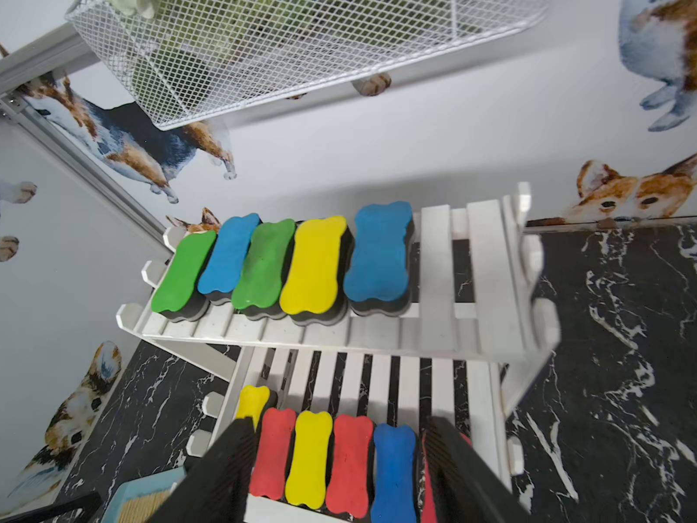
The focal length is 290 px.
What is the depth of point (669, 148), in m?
0.372
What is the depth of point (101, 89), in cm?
47.2
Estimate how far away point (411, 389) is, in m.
0.290
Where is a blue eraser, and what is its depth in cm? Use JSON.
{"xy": [395, 440], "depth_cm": 25.2}
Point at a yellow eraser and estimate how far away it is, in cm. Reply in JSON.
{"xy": [305, 491], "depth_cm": 25.5}
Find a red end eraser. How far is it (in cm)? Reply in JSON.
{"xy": [267, 483], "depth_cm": 26.8}
